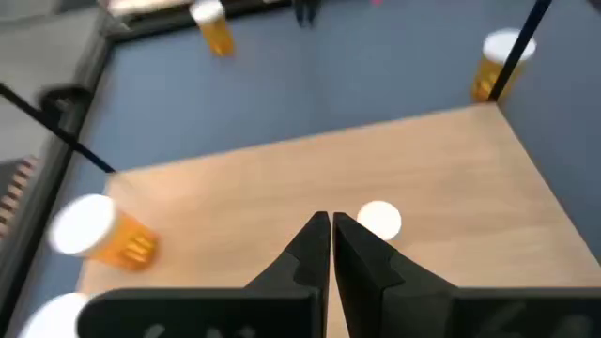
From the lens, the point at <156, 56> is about 498mm away.
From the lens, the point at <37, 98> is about 452mm away.
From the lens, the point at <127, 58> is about 508mm away.
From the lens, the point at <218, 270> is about 248mm away.
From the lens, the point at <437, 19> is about 435mm away.
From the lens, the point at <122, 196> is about 305mm away.
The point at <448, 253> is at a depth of 228mm.
